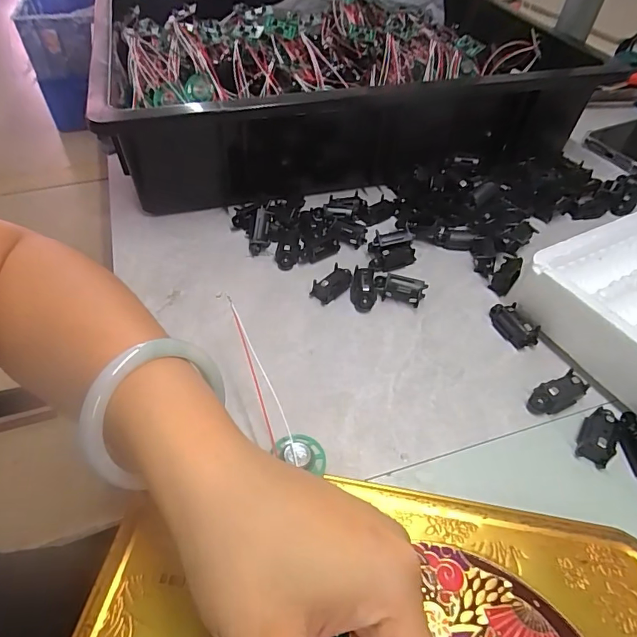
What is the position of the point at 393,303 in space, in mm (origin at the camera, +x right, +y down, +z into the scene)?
(54, -11, 325)

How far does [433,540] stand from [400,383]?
0.095m

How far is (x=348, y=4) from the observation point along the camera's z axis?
50.1cm

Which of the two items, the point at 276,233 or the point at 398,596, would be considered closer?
the point at 398,596

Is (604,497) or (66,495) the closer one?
(604,497)

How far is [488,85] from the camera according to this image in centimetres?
37.0

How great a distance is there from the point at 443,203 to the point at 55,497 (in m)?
0.805

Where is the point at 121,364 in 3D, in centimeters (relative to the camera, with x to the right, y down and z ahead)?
(-8.1, 1.9, 18.4)

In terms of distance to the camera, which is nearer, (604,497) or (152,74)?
(604,497)

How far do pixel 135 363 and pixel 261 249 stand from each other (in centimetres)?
18.5

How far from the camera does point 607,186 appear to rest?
0.421m

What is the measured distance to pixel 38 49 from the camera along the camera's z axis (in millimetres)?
1993

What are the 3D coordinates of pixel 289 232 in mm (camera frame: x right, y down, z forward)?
(-23, -69, 363)

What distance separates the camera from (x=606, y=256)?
0.326m

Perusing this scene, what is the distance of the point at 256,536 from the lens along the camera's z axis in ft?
0.456

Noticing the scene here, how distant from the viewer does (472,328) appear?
12.23 inches

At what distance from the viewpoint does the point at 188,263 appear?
34.9cm

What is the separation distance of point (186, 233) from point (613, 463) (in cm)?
33.0

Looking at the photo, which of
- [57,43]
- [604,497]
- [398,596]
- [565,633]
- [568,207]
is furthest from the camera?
[57,43]

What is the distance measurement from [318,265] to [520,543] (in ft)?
0.732

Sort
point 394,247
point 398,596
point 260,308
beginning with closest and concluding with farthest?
point 398,596 → point 260,308 → point 394,247

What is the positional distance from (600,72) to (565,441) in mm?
328

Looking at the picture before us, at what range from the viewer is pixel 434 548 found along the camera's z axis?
0.202m
